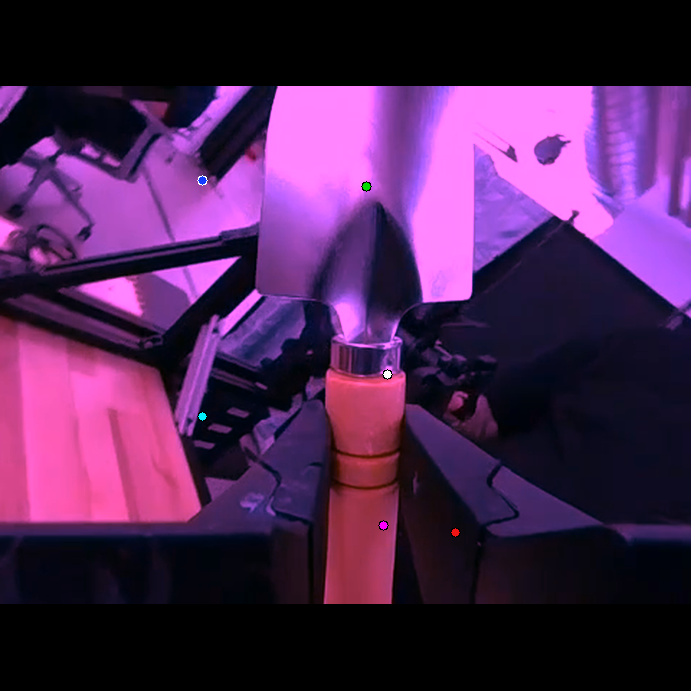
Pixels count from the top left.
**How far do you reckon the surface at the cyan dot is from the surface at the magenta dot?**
653 mm.

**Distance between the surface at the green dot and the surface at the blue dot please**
4776 mm.

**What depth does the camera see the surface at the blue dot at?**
4391 mm.

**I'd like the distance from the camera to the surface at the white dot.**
96 mm.

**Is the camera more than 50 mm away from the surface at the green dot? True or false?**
True.

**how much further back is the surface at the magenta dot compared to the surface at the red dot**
34 mm.

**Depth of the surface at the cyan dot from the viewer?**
706 mm.

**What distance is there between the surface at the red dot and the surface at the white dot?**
38 mm.

